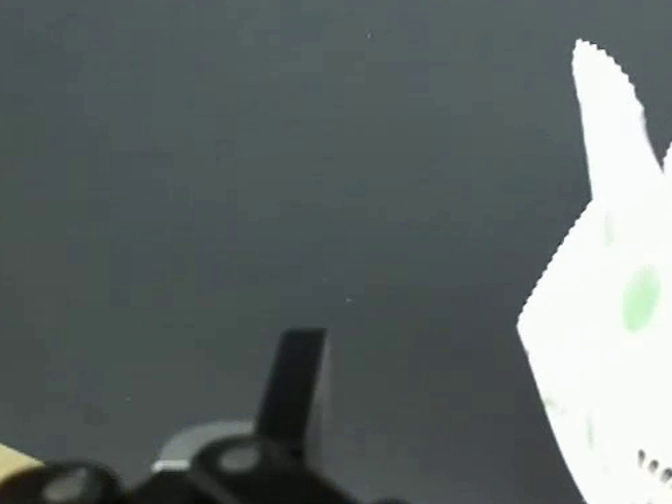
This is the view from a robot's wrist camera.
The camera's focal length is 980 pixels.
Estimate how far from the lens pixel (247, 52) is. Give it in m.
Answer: 0.548 m.
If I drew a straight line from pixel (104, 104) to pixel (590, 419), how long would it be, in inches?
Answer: 16.6 in.
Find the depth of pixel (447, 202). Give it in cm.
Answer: 51.6 cm.
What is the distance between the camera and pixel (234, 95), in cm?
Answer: 55.9 cm.
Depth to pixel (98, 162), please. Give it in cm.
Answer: 61.5 cm.
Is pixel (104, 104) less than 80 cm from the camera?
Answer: Yes.
